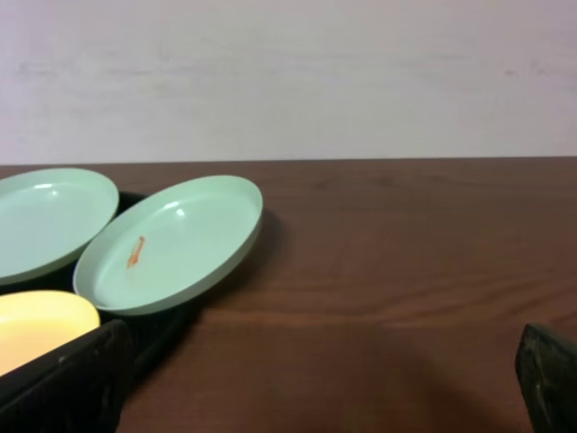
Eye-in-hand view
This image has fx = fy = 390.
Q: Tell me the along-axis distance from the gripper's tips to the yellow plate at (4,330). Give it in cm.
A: 16.9 cm
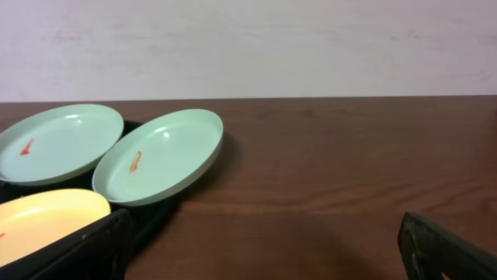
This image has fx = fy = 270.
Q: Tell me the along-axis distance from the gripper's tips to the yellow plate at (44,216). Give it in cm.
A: 16.9 cm
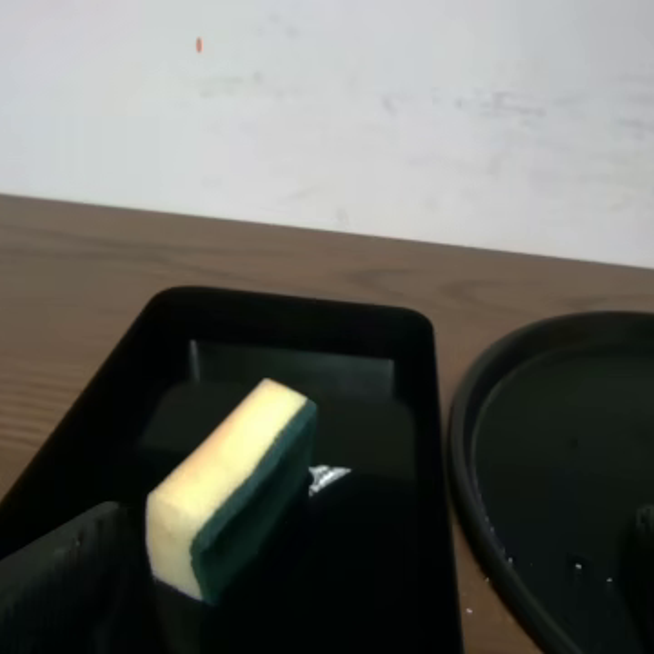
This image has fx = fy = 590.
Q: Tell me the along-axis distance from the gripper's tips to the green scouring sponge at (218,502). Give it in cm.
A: 11.2 cm
